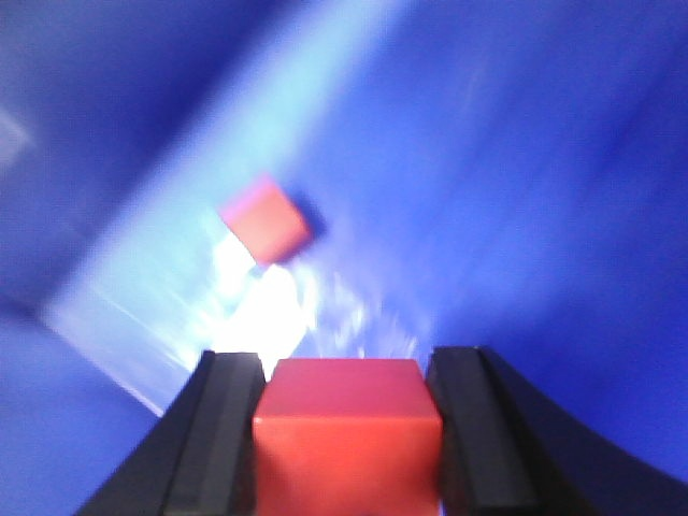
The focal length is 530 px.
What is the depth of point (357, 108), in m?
0.35
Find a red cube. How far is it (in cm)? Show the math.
Location: (347, 429)
Endpoints: (254, 437), (441, 437)
Apparent span = 441 - 254 = 187 px
Physical span ≈ 3.2 cm
Depth = focal length · physical span / apparent span = 530 · 3.2 / 187 = 9.1 cm
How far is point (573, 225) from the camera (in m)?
0.32
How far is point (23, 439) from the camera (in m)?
0.23
